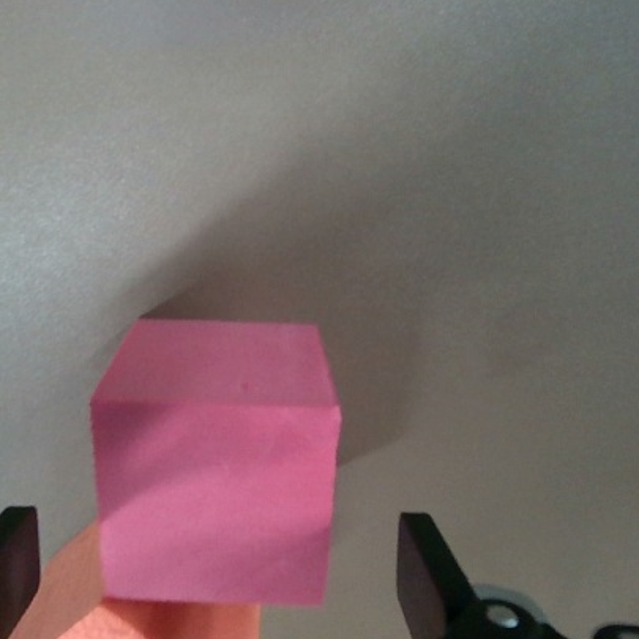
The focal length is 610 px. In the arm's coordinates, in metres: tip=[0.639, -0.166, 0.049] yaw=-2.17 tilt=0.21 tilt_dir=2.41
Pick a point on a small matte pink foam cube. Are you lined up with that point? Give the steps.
Small matte pink foam cube: pixel (215, 455)
Going straight down, the gripper lands at: (219, 544)
Gap right in the picture ~ 0.001 m
Gap up in the picture ~ 0.031 m
Picture right, in the arm's axes = (cos(yaw), sin(yaw)) = (cos(-2.17), sin(-2.17)) = (-0.564, -0.826)
Picture up, in the arm's axes = (-sin(yaw), cos(yaw)) = (0.826, -0.564)
Move = gap right * picture right + gap up * picture up = 0.001 * (-0.564, -0.826) + 0.031 * (0.826, -0.564) = (0.025, -0.018) m
Target = tip + move = (0.639, -0.166) + (0.025, -0.018) = (0.664, -0.184) m
Length of the move = sqrt(0.025**2 + (-0.018)**2) = 0.031 m
Lined up (within 0.02 m)? 0.031 >= 0.02, so no
